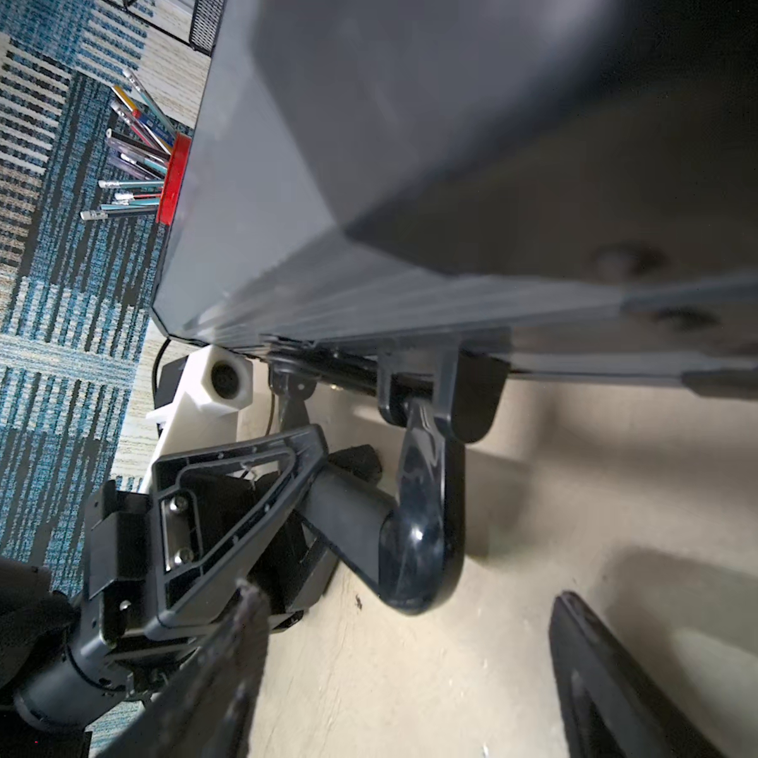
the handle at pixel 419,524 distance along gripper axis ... 2.2 centimetres
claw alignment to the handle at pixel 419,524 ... right by 0.1 centimetres and up by 0.4 centimetres
